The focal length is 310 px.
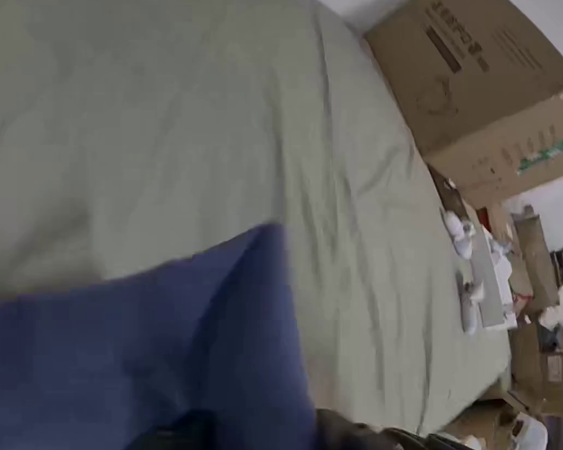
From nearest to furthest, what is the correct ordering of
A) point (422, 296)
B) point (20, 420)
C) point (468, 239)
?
point (20, 420)
point (422, 296)
point (468, 239)

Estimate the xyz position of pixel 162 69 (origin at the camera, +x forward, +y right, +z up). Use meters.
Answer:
(0.282, -0.116, 0.164)

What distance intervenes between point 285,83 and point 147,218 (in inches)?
11.71

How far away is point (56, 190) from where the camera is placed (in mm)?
174

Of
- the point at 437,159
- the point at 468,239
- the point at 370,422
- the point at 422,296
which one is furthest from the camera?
the point at 437,159

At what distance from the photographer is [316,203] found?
13.47 inches

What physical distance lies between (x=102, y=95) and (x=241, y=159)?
0.141 m

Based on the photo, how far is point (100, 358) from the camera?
135mm

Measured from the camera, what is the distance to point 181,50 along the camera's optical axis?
312mm

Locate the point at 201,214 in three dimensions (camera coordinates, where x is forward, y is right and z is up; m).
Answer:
(0.242, -0.063, 0.009)

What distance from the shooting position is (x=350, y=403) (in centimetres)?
26.6

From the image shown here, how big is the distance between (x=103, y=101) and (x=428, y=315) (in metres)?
0.494

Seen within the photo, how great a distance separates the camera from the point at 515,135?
25.98 inches

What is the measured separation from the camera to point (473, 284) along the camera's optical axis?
60.4 centimetres

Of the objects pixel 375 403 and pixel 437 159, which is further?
pixel 437 159

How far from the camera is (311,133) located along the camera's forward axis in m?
0.398

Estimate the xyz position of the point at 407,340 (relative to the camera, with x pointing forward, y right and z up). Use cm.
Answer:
(37.2, 17.0, -14.6)

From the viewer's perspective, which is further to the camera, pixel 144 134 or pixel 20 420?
pixel 144 134

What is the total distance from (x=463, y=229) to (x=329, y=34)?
0.558 meters

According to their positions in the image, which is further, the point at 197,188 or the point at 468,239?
the point at 468,239

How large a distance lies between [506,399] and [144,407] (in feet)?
4.088

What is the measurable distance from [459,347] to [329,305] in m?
0.374

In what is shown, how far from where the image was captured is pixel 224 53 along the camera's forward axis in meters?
0.358
